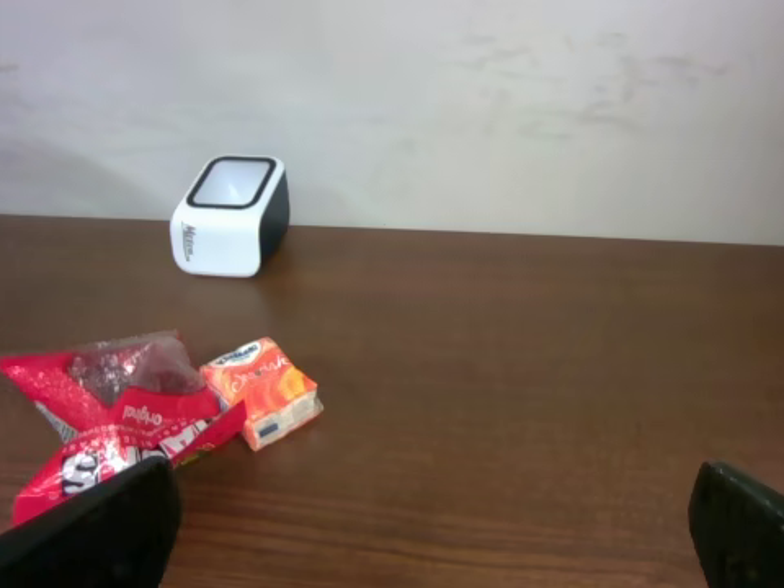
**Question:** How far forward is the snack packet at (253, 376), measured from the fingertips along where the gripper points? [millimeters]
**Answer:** 215 mm.

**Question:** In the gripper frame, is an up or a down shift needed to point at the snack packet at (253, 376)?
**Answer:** Down.

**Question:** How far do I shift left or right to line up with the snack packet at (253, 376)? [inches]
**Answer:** Left by 4.6 in.

